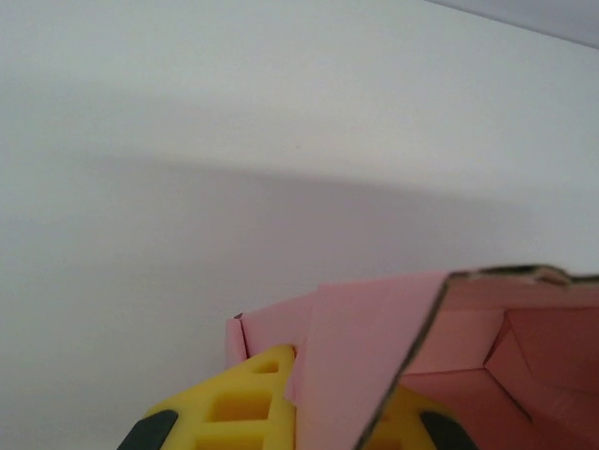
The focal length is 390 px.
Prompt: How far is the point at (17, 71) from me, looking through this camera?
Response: 21.8 centimeters

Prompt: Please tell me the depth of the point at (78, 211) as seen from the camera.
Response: 19.1 centimeters

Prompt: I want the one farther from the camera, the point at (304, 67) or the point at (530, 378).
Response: the point at (304, 67)

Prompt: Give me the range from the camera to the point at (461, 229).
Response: 27.1 centimeters

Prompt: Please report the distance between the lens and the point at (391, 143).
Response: 29.1 centimeters

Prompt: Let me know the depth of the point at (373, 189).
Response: 26.2 centimeters

